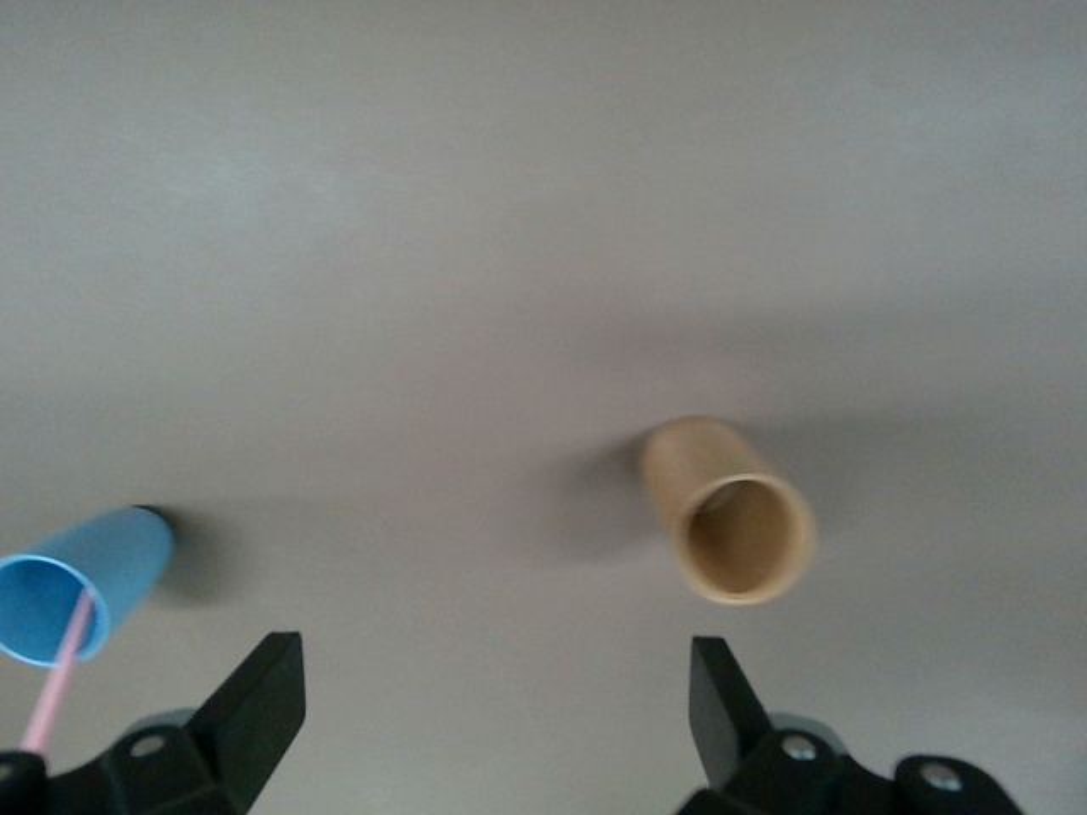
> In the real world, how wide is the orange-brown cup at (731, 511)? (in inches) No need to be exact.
3 in
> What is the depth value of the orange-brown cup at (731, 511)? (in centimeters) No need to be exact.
48 cm
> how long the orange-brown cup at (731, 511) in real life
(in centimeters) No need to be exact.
14 cm
